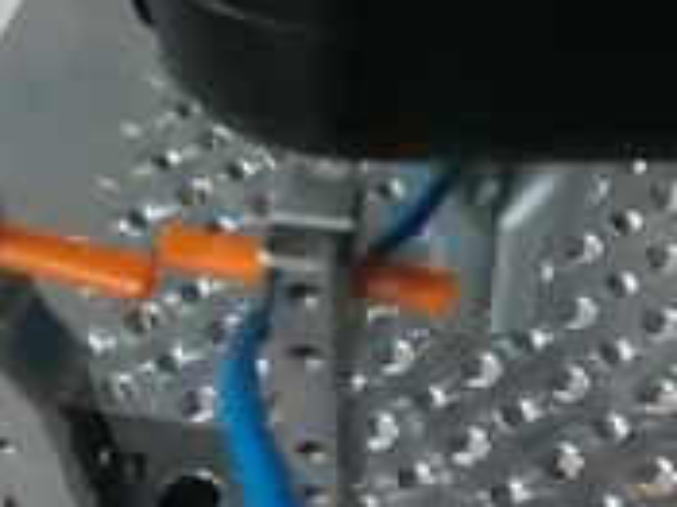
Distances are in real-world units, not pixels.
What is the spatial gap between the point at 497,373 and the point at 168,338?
0.251ft

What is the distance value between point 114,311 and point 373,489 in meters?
0.076

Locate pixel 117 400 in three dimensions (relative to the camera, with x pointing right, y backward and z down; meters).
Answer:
(-0.050, -0.270, 0.033)

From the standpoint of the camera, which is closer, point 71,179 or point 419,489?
point 419,489

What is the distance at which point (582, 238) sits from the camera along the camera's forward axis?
0.289 metres

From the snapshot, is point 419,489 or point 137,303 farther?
point 137,303

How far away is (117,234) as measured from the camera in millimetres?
297

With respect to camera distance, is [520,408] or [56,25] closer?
[520,408]

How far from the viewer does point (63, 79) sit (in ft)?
1.100

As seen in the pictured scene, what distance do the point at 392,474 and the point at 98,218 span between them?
10.3 cm

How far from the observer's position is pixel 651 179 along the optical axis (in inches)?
11.71

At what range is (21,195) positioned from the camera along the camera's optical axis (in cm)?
30.7

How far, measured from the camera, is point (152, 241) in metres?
0.294

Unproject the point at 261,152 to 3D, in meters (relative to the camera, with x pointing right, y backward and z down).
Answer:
(-0.020, -0.312, -0.027)

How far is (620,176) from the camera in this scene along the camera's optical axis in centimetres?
29.9

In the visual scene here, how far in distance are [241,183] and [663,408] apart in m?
0.120

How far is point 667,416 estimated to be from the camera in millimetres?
258
